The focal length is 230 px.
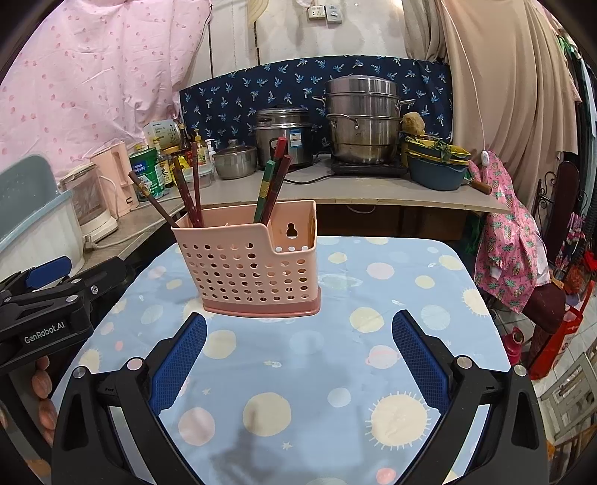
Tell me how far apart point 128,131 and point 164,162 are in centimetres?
24.8

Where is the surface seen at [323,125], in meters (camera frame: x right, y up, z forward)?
(0.116, 0.622, 1.025)

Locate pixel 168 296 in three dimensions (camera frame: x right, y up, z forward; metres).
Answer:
(-0.243, -0.084, 0.371)

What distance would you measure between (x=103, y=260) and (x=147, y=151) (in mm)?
523

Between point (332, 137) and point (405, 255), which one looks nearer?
point (405, 255)

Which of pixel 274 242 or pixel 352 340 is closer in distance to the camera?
pixel 352 340

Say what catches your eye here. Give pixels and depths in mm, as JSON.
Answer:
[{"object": "blue bowl", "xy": [437, 172], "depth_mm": 612}, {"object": "blue tablecloth", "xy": [299, 366], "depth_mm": 250}, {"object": "pink perforated utensil holder", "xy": [250, 265], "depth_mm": 280}]

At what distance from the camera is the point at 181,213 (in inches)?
27.36

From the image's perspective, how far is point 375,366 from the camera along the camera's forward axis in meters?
0.236

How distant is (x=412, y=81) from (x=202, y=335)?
49.38 inches

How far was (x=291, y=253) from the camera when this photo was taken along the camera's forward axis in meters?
0.268

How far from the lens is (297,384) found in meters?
0.229

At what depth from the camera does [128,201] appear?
630 mm

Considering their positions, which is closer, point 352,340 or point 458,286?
point 352,340

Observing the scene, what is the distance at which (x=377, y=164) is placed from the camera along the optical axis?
0.753 metres

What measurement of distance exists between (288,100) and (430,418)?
1228 mm

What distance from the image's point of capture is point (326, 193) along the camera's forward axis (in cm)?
64.9

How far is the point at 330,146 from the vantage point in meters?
1.106
